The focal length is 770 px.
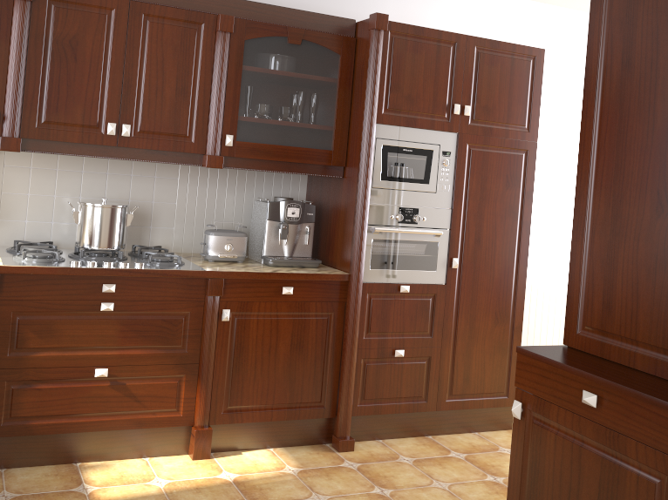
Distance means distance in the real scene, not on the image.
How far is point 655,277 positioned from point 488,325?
194cm

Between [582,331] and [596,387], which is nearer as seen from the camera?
[596,387]

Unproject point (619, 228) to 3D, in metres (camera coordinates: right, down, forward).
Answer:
(0.83, -0.06, 2.25)

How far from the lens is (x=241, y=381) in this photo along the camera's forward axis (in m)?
3.50

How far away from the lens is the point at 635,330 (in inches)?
86.8

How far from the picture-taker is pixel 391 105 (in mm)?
3657

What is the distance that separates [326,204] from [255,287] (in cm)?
67

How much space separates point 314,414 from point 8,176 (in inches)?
70.4

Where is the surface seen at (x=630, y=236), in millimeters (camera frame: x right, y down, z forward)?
(842, -40, 2220)

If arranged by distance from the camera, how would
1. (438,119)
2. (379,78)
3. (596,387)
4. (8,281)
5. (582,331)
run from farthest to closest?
(438,119)
(379,78)
(8,281)
(582,331)
(596,387)

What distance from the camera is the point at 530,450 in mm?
2341

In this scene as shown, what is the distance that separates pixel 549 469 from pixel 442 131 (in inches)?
77.0

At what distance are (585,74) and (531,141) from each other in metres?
1.69

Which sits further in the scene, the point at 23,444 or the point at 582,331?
the point at 23,444

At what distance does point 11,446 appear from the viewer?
10.3 feet

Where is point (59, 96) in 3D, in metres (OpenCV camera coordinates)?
(-1.13, -0.63, 3.11)

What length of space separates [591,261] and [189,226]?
2.16 meters

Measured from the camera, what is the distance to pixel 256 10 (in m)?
3.44

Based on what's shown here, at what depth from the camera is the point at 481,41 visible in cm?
383

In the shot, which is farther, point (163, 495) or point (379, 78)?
point (379, 78)

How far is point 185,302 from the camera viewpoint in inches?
132

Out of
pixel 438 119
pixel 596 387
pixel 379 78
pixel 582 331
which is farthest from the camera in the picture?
pixel 438 119

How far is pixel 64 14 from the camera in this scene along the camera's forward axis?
10.1 ft
